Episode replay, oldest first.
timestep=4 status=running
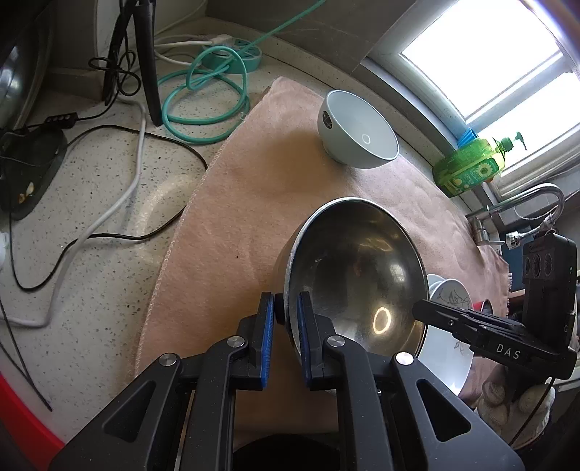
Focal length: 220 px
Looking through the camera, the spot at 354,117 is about 25.1 cm away.
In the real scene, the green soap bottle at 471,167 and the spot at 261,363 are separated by 55.8 cm, point to point.
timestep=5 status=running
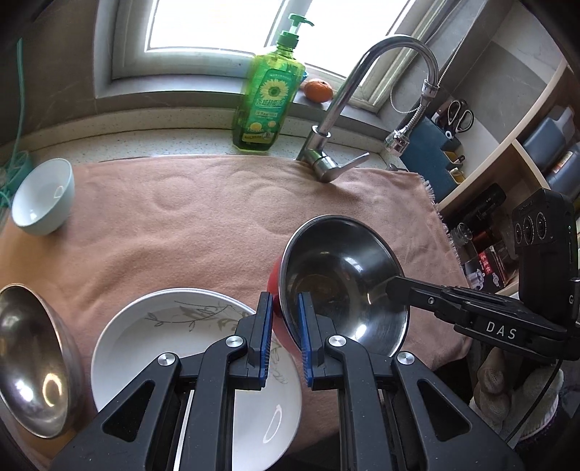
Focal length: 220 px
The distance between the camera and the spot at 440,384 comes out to 4.9 cm.
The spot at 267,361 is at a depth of 7.7 cm.
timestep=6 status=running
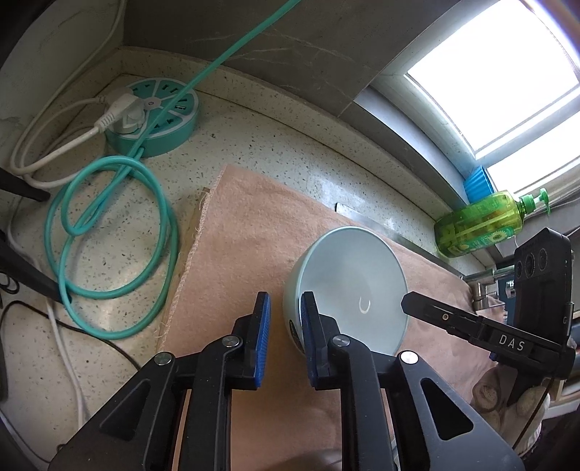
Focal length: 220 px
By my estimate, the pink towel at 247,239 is 17.7 cm from the camera.
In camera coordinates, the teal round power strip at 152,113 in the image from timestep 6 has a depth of 17.5 cm.
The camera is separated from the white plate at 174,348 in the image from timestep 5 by 16.5 cm.
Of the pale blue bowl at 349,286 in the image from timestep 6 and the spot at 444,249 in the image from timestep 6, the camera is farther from the spot at 444,249 in the image from timestep 6.
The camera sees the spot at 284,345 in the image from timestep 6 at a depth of 16.6 cm.
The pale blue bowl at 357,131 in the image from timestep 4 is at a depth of 25.7 cm.
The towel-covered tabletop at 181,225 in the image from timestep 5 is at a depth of 25.3 cm.
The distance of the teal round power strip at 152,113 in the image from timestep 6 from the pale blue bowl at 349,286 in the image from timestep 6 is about 25.5 cm.
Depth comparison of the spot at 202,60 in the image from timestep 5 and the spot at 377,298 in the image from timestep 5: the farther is the spot at 202,60 in the image from timestep 5.
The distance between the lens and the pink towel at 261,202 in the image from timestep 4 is 20.4 cm.
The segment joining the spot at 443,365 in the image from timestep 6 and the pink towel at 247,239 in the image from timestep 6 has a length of 36.5 cm.
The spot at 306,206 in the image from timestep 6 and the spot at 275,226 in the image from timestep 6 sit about 4.4 cm from each other.
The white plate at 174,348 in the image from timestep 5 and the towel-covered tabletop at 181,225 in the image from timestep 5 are 14.8 cm apart.
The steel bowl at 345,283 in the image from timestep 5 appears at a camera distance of 17.7 cm.
